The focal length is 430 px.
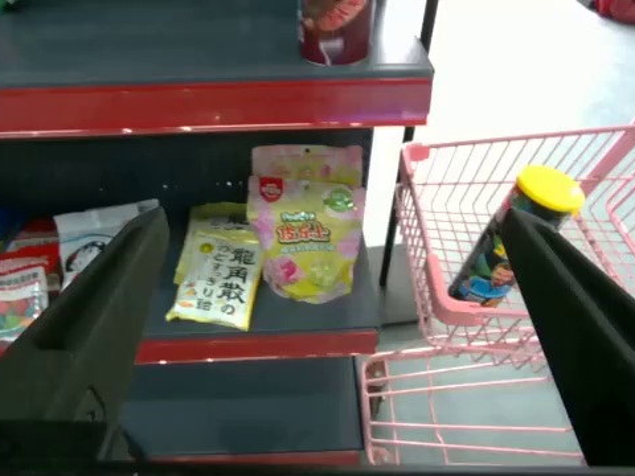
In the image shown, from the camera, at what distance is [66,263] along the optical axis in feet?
2.268

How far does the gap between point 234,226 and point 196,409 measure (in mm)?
465

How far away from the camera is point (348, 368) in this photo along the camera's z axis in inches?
40.82

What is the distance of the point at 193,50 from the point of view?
405mm

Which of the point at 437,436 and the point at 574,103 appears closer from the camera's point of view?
the point at 437,436

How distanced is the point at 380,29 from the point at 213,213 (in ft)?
1.620

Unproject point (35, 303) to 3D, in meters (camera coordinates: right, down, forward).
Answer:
(-0.447, 0.104, 0.662)

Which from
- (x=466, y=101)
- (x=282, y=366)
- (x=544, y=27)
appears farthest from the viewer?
(x=544, y=27)

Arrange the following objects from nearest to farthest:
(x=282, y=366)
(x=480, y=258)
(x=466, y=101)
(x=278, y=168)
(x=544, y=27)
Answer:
1. (x=480, y=258)
2. (x=278, y=168)
3. (x=282, y=366)
4. (x=466, y=101)
5. (x=544, y=27)

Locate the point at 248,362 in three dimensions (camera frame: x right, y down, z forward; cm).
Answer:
(-17.0, 30.3, 104.1)

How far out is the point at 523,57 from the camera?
2494mm

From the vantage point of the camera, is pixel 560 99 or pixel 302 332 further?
pixel 560 99

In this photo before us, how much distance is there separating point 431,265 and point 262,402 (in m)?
0.656

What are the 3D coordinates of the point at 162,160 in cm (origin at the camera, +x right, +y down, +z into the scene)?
(-28.1, -13.9, 76.9)

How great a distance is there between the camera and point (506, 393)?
3.813ft

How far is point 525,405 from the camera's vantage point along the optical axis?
1146mm

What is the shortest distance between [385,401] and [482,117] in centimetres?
154.4

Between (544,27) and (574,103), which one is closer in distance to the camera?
(574,103)

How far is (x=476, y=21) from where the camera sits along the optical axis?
2793mm

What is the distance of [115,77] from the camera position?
14.28 inches

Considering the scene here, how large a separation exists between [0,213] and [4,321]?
0.247 metres

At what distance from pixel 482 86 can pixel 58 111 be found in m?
2.317

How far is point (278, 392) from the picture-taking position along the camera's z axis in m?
0.999
